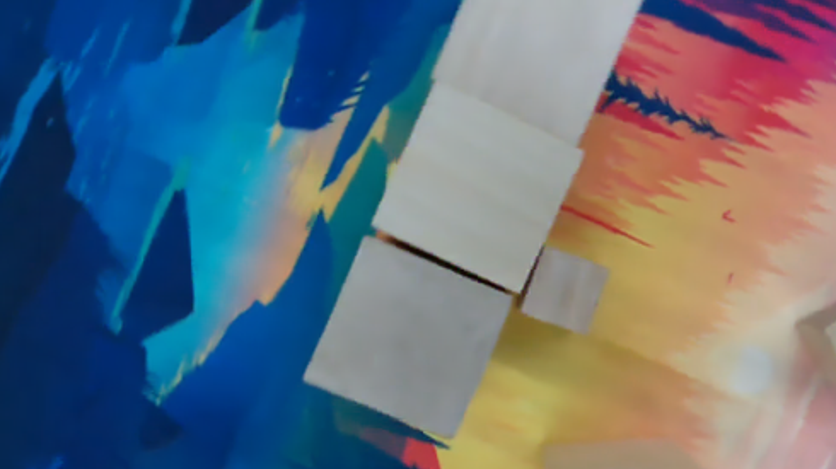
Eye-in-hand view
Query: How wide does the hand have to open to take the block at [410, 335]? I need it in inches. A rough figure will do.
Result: 2 inches
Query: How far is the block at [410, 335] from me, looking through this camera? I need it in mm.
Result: 281 millimeters
